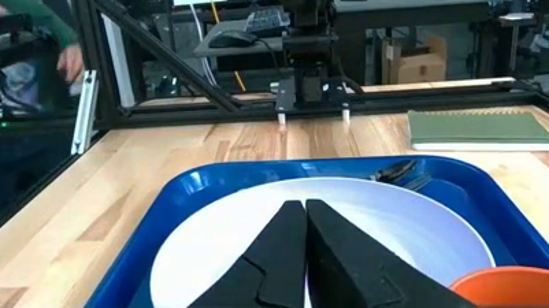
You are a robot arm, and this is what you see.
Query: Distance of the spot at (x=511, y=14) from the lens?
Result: around 2.14 m
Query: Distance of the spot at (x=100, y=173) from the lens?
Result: around 0.60 m
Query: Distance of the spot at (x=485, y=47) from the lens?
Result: around 2.76 m
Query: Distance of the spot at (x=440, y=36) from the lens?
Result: around 3.12 m
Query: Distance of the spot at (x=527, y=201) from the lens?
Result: around 0.46 m
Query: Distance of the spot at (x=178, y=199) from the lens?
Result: around 0.50 m
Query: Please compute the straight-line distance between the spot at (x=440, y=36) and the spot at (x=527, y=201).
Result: around 2.94 m
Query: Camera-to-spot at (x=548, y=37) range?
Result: around 2.88 m
